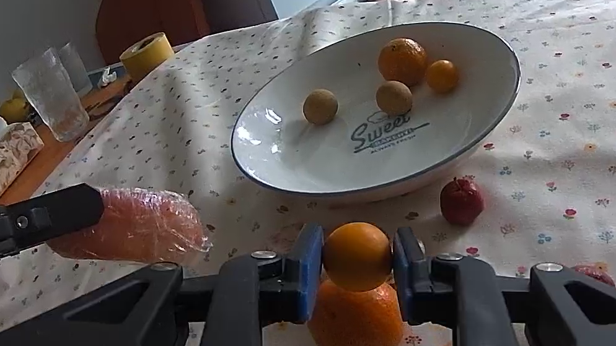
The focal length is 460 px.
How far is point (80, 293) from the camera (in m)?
0.28
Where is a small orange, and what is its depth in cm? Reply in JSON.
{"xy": [400, 58], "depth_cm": 35.3}
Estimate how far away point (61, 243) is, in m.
0.18
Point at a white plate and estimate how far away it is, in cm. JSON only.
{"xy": [365, 156], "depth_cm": 31.1}
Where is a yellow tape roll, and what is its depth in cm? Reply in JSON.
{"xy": [149, 52], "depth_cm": 61.5}
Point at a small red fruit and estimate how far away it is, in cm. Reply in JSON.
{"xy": [462, 201], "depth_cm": 23.6}
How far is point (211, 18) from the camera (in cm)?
128.9
